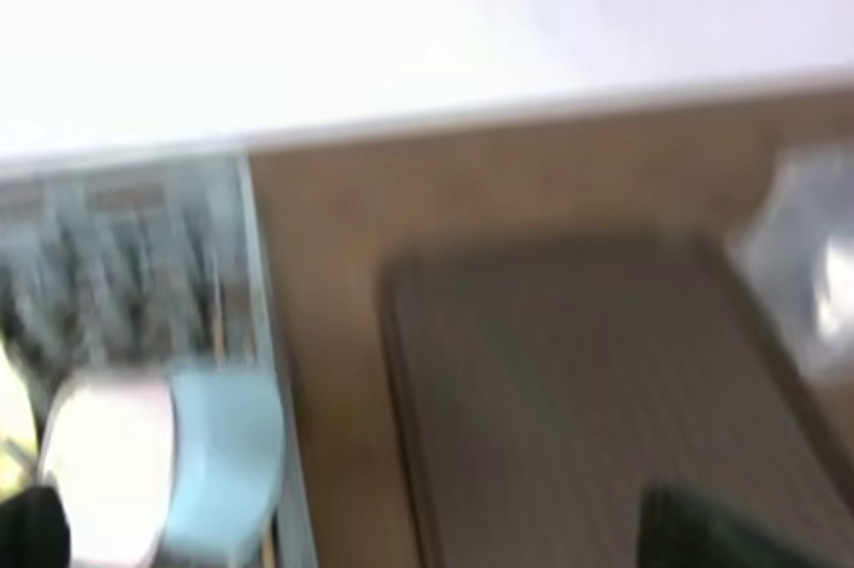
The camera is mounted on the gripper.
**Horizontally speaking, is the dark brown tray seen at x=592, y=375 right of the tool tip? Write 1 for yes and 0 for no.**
1

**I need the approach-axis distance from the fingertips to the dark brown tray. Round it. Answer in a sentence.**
The fingertips would draw level with the dark brown tray after a forward move of 13 inches.

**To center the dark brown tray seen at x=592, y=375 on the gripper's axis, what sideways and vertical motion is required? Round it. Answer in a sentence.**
To line the gripper up with the dark brown tray seen at x=592, y=375 in its own frame, it should move 7 inches right and 8 inches down.

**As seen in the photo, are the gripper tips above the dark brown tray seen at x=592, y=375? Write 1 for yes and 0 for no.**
0.

